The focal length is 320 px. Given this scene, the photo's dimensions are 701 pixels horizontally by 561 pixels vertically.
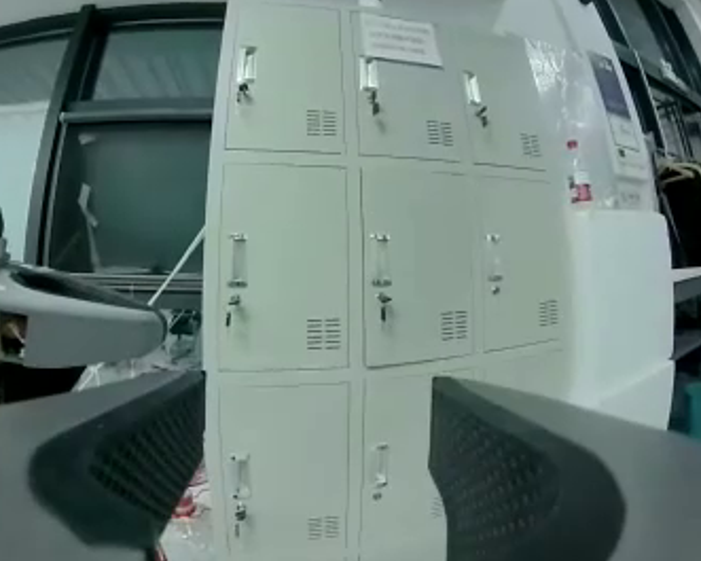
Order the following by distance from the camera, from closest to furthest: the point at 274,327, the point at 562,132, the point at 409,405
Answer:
the point at 274,327, the point at 409,405, the point at 562,132

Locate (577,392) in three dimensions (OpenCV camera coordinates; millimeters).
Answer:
(620, 323, 799)

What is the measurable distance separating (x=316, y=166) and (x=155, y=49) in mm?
1498

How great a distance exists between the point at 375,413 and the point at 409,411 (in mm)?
76

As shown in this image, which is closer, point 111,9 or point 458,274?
point 458,274

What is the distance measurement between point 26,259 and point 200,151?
932mm

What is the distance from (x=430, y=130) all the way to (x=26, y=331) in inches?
30.91

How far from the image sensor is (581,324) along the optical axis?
796mm

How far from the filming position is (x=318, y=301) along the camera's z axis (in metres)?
0.64

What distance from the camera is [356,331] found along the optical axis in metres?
0.66

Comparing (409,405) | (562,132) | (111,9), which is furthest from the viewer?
(111,9)

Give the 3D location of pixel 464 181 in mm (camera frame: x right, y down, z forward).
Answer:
(274, -228, 720)

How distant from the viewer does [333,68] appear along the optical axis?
2.108 feet

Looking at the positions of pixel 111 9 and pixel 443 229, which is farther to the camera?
pixel 111 9

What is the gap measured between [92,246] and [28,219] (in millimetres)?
331

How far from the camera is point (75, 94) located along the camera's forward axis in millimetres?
1067

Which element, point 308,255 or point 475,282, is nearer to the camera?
point 308,255

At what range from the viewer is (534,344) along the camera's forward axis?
2.523 ft

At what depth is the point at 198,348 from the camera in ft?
4.98

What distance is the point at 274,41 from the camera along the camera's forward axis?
1.990 ft

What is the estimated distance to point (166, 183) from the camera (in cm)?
128.6

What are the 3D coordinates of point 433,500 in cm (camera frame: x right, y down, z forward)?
(20.1, 52.5, 70.7)

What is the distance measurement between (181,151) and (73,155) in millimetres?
557
